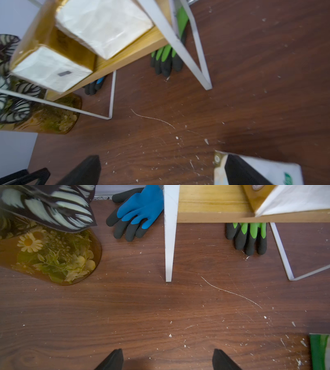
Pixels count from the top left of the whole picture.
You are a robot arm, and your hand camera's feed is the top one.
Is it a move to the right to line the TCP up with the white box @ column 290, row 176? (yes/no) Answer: yes
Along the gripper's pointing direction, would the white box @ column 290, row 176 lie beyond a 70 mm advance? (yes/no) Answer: no
